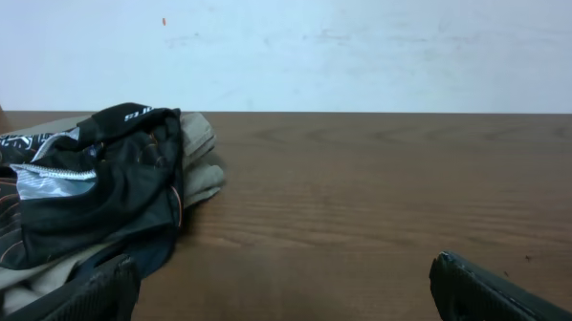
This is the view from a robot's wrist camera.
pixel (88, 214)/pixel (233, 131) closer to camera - Pixel (88, 214)
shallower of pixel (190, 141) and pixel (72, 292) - Pixel (72, 292)
